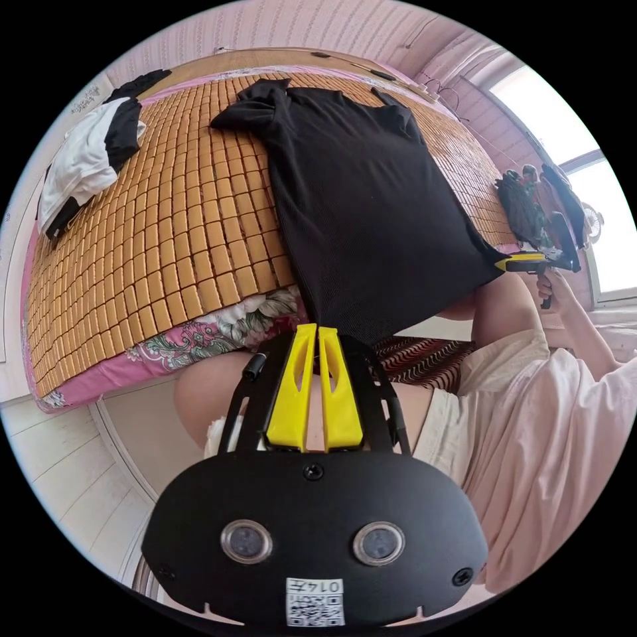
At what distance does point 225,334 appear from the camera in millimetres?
229

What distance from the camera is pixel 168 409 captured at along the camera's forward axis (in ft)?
2.119

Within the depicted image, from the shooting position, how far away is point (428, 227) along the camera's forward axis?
30.2cm

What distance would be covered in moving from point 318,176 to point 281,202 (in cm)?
9.4

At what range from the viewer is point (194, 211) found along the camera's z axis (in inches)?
8.00

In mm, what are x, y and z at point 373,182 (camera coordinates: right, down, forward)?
(96, -263, 277)

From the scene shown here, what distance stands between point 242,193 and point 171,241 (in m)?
0.126

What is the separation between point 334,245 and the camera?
25.1cm

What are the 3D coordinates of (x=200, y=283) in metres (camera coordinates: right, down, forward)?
(-0.154, -0.054, 0.204)

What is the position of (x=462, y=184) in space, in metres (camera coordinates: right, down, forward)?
(0.429, -0.428, 0.367)

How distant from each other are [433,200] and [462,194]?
0.191m

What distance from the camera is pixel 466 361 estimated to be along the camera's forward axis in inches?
12.10

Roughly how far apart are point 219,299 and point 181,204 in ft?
0.566

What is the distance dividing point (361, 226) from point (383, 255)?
0.184ft

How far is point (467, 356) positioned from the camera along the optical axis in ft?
1.035

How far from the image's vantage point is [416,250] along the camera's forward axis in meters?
0.294

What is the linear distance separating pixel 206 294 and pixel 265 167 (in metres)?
0.228

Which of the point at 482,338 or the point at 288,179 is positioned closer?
the point at 288,179

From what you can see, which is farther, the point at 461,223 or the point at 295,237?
the point at 461,223

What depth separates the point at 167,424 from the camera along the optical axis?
0.635m
